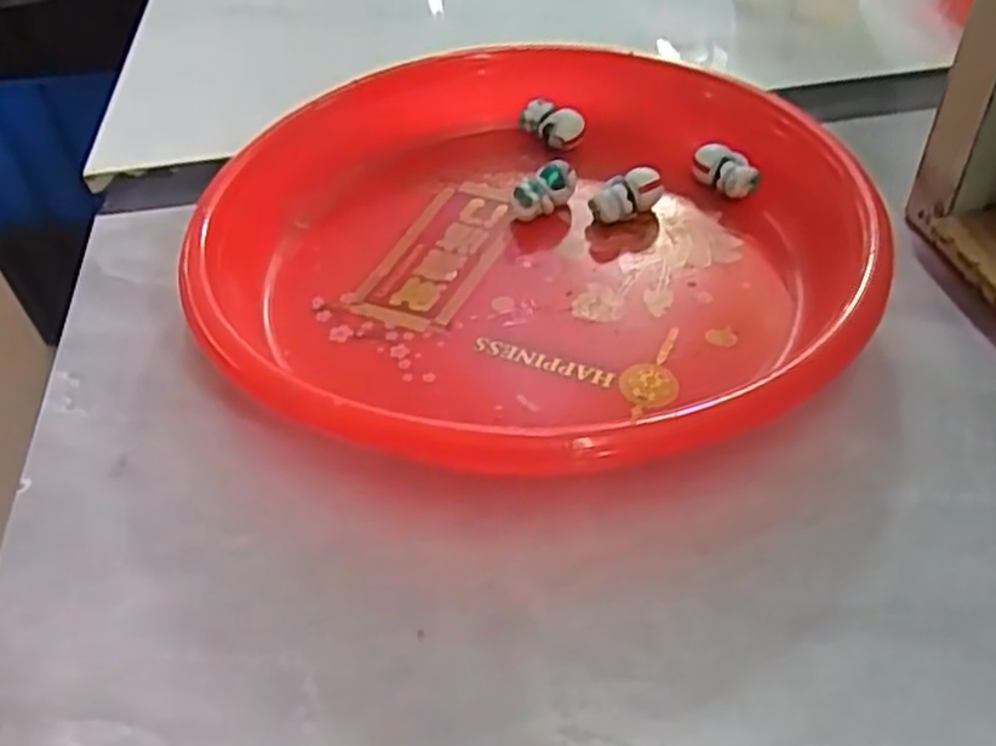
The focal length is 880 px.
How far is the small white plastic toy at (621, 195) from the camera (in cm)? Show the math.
Edges: (589, 209), (660, 175)
True span ~ 2.6 cm
Apparent span = sqrt((660 - 589)**2 + (209 - 175)**2) = 79 px
Depth = focal length * true span / apparent span = 880 * 2.6 / 79 = 29.0 cm
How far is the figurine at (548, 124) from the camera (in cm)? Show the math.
Edges: (522, 110), (580, 139)
True span ~ 2.4 cm
Apparent span = sqrt((580 - 522)**2 + (139 - 110)**2) = 65 px
Depth = focal length * true span / apparent span = 880 * 2.4 / 65 = 32.5 cm
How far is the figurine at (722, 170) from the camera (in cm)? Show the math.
Edges: (694, 152), (756, 187)
True span ~ 2.4 cm
Apparent span = sqrt((756 - 694)**2 + (187 - 152)**2) = 71 px
Depth = focal length * true span / apparent span = 880 * 2.4 / 71 = 29.7 cm
